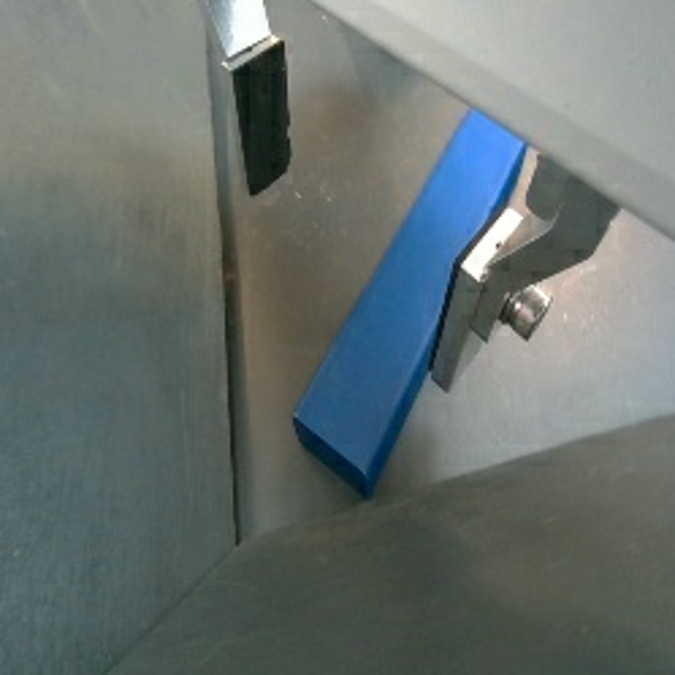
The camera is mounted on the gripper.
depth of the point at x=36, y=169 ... 15.1 centimeters
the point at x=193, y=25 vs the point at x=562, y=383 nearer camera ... the point at x=562, y=383
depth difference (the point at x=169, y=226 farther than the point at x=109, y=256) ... 2.6 centimeters
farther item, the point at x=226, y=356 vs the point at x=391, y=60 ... the point at x=391, y=60
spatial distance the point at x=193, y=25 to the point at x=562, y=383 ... 27.2 centimeters
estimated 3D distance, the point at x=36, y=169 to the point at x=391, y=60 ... 20.6 centimeters
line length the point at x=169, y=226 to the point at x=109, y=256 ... 3.2 centimeters
